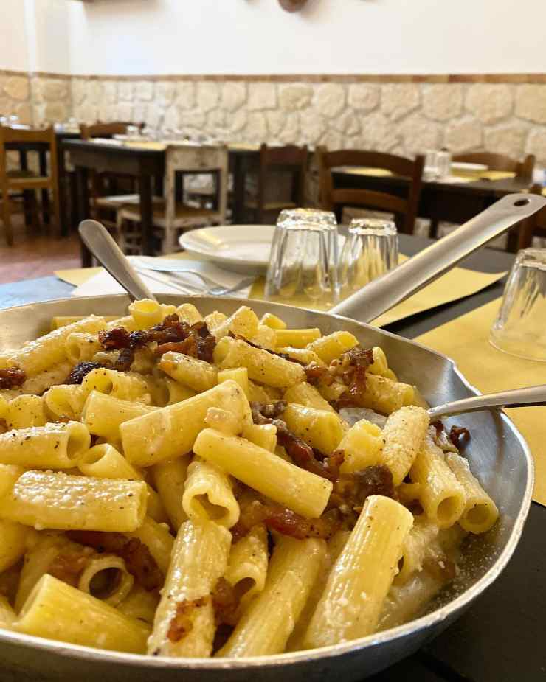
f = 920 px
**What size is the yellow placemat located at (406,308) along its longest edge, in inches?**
About 17.2 inches

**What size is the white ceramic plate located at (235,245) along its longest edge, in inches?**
About 6.9 inches

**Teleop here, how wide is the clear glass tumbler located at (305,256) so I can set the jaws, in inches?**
About 3.3 inches

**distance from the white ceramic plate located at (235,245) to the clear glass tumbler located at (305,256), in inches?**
About 5.9 inches

